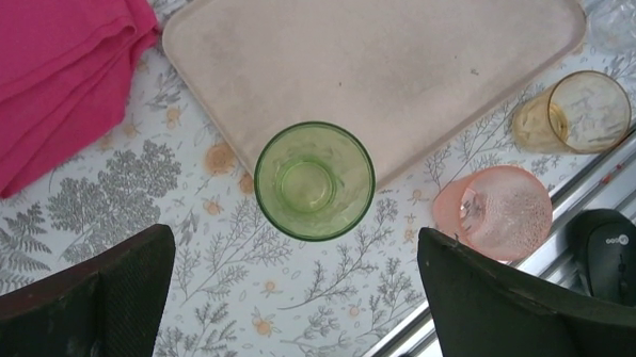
How far is the magenta cloth @ (53, 23) from the end of the gripper fingers? -> 38.5 cm
Euclidean distance, fingertips → the pale pink tray @ (391, 32)? -> 35.1 cm
